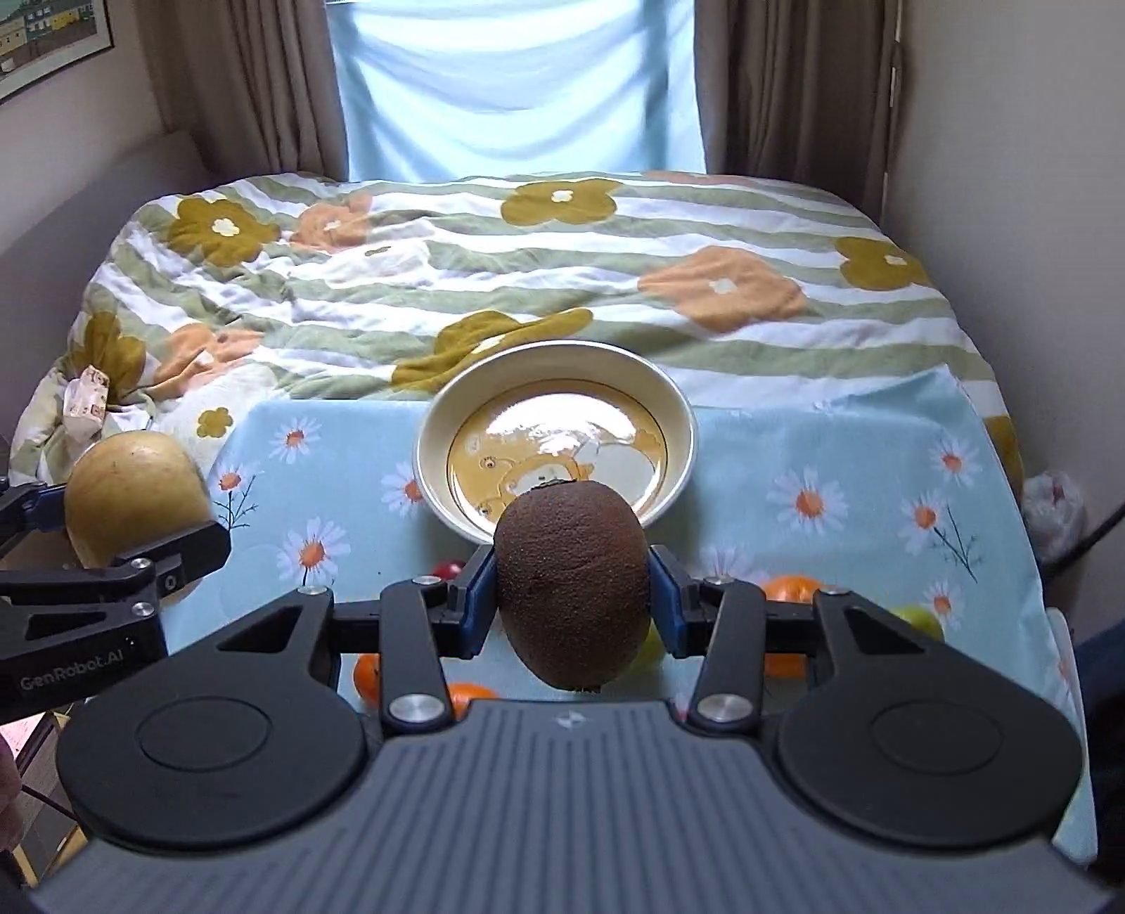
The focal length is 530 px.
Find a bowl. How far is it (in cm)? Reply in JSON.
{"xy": [536, 414], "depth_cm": 41.0}
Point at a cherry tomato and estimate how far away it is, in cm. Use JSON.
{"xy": [365, 674], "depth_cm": 25.0}
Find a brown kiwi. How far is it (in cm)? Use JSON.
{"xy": [571, 550], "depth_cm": 12.5}
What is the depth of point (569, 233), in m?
1.00
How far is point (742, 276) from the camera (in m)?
0.85
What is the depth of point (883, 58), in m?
0.90
